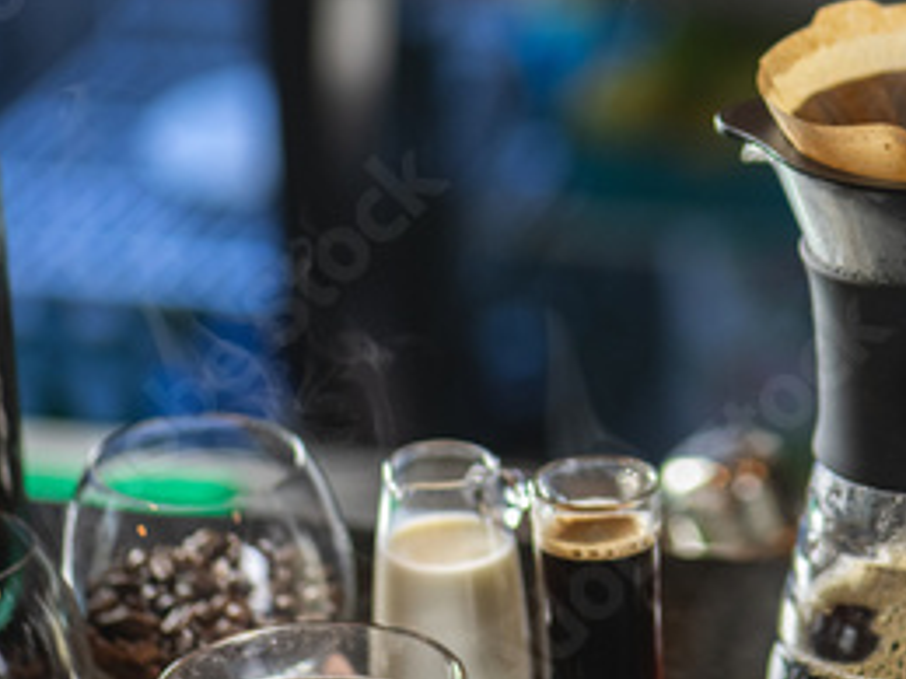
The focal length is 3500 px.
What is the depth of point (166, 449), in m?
1.089
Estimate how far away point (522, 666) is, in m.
1.056
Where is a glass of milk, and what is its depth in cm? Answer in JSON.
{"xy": [459, 579], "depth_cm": 104.7}
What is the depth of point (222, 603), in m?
1.067
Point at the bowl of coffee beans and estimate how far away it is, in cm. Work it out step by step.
Pixel: (197, 544)
Edges: (78, 600), (327, 484)
Apparent size = sqrt((327 - 78)**2 + (600 - 484)**2) = 275 px
True size ~ 8.4 cm
Depth = focal length * true size / apparent size = 3500 * 8.4 / 275 = 106.9 cm
